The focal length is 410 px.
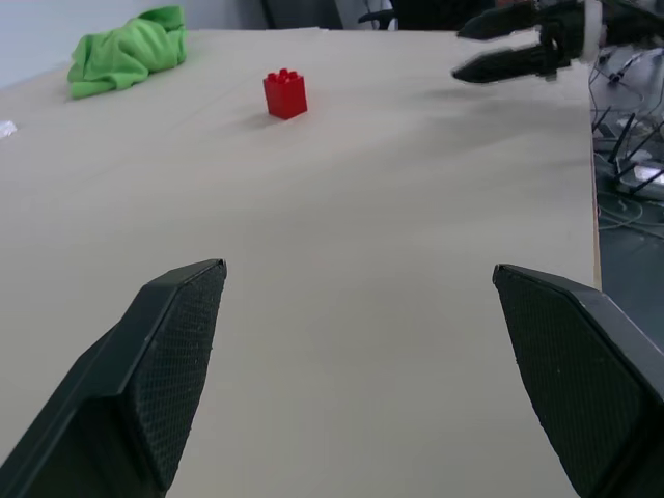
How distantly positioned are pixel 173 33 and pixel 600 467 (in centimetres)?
74.1

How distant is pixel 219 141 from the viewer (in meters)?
0.431

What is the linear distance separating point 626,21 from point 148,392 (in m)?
0.434

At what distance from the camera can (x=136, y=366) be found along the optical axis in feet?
0.193

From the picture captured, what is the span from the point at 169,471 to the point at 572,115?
16.64 inches

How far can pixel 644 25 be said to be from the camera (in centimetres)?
32.9

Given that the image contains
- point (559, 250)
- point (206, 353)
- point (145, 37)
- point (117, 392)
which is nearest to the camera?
point (117, 392)

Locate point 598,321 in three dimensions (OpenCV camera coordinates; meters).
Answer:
(0.044, 0.012, 0.067)

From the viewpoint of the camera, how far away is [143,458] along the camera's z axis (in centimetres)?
6.2

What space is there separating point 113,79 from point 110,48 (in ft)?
0.160

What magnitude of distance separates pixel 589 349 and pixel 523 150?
0.306m

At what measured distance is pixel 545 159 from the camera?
0.320m

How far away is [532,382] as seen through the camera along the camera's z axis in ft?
0.275

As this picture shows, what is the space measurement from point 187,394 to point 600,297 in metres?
0.077

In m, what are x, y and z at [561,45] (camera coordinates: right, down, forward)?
(0.197, -0.176, 0.346)

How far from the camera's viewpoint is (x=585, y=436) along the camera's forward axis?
0.067 m

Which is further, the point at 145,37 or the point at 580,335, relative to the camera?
the point at 145,37

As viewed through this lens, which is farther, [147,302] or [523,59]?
[523,59]

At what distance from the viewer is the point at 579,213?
10.52 inches

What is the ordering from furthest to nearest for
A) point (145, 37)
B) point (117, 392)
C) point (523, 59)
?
point (145, 37) → point (523, 59) → point (117, 392)

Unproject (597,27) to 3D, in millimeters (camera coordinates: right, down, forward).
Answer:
(215, -182, 328)

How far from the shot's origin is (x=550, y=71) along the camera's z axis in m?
0.363

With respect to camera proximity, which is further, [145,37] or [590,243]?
[145,37]
